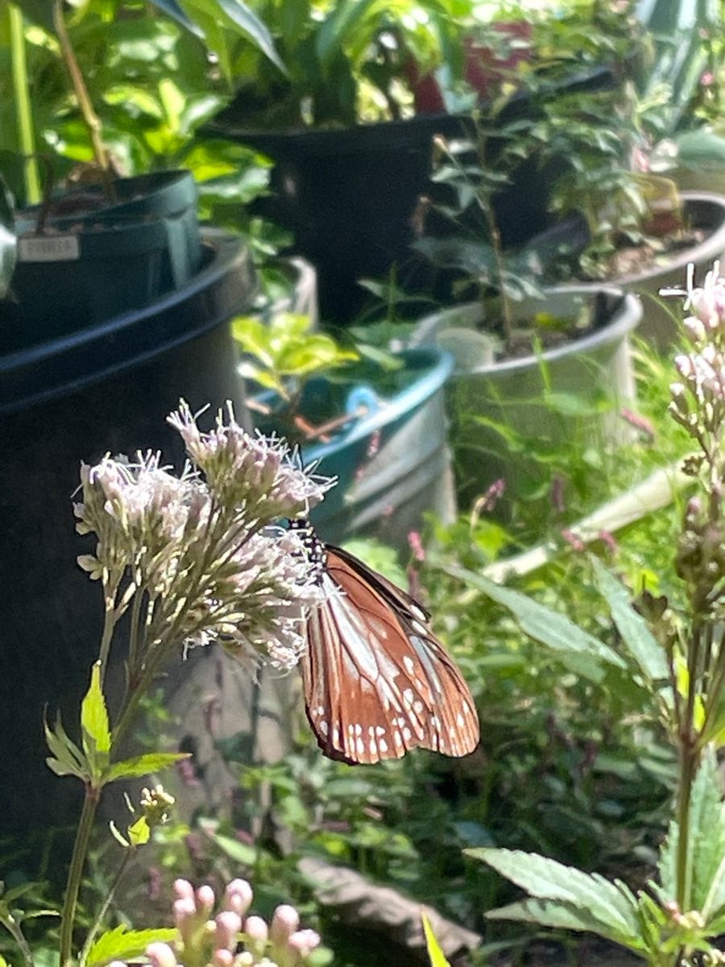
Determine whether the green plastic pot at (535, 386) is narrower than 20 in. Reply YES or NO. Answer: YES
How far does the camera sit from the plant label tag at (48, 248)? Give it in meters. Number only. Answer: 1.372
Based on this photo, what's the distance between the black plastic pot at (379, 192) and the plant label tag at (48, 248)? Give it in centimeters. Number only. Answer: 100.4
